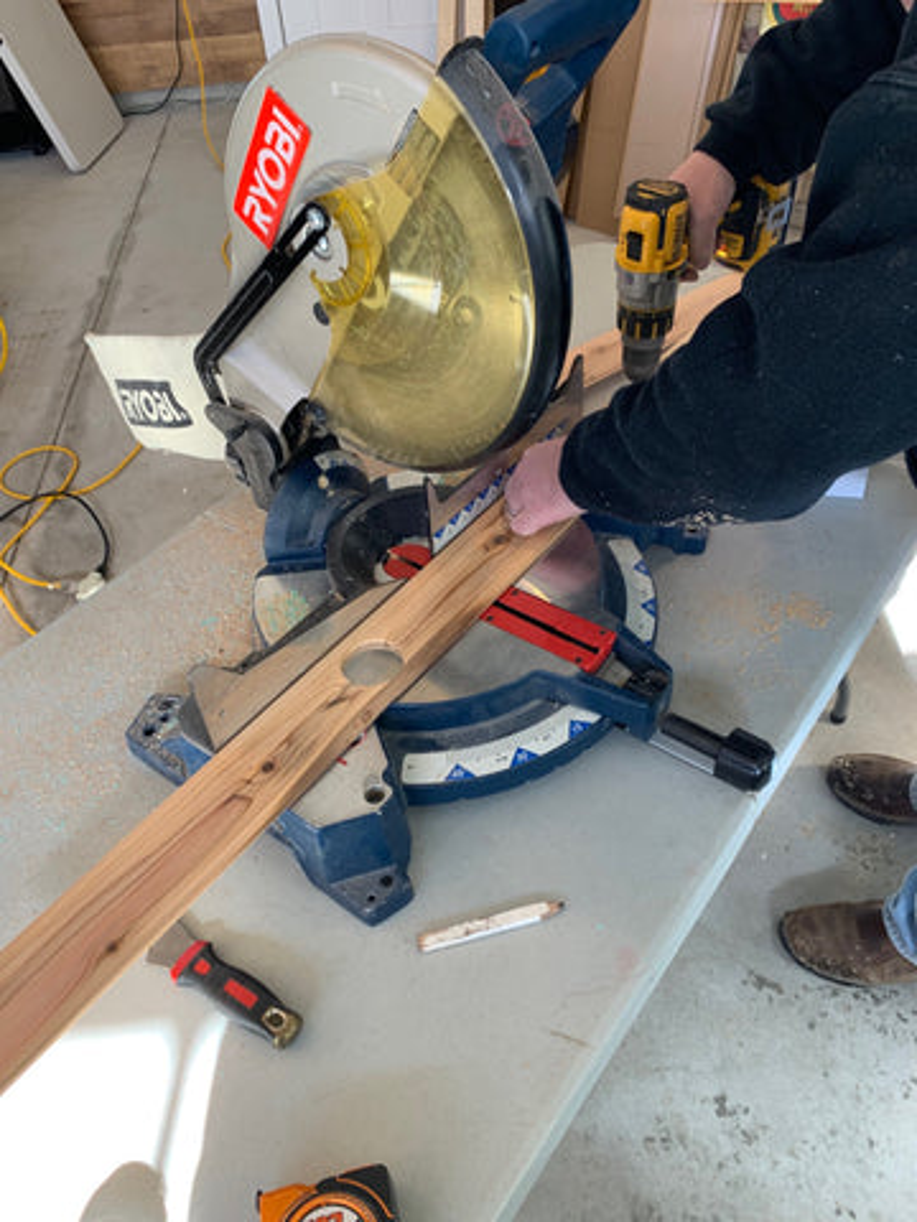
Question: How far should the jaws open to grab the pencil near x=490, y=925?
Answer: 1.2 centimeters or so.

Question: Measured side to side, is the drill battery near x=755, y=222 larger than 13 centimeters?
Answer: no

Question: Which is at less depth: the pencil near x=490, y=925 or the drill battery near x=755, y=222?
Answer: The pencil, it seems.

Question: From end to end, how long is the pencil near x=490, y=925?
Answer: About 11.5 centimeters, I think.

